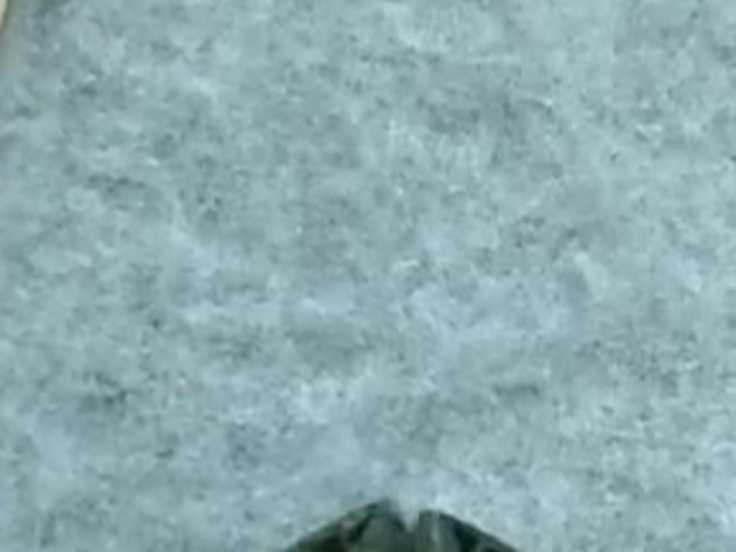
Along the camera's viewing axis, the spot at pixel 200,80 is 0.171 meters out.
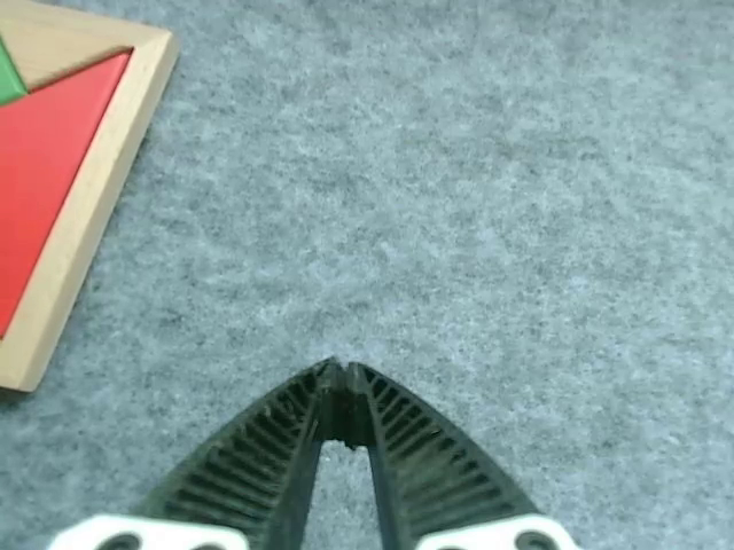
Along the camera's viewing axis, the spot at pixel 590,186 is 0.171 meters out.
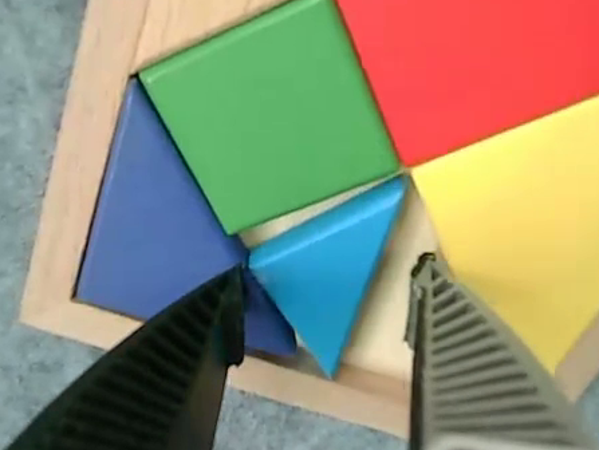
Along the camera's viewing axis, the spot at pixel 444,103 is 0.109 meters out.
